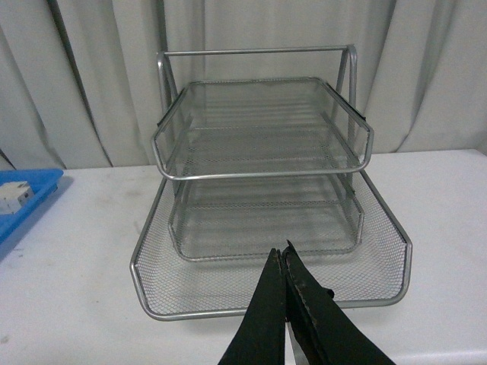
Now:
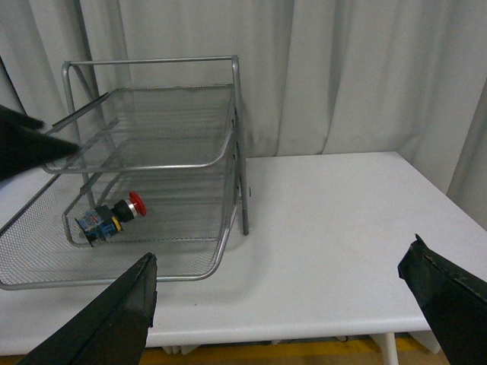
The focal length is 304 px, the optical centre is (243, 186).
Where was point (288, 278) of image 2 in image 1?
hidden
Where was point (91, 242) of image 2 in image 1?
moved
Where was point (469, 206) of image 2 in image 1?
out of view
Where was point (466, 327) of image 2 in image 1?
on the gripper
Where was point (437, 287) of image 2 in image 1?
on the gripper
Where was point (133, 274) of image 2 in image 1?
on the gripper
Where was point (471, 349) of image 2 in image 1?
on the gripper
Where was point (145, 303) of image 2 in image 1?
on the gripper
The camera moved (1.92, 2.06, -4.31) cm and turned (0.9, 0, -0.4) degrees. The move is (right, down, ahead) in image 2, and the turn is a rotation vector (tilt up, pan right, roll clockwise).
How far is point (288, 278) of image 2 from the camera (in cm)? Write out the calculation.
In image 1: hidden, so can't triangulate
Depth by eye ≈ 43.1 cm
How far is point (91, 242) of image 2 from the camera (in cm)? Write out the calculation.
In image 1: it moved, so can't triangulate
Depth by eye ≈ 36.9 cm
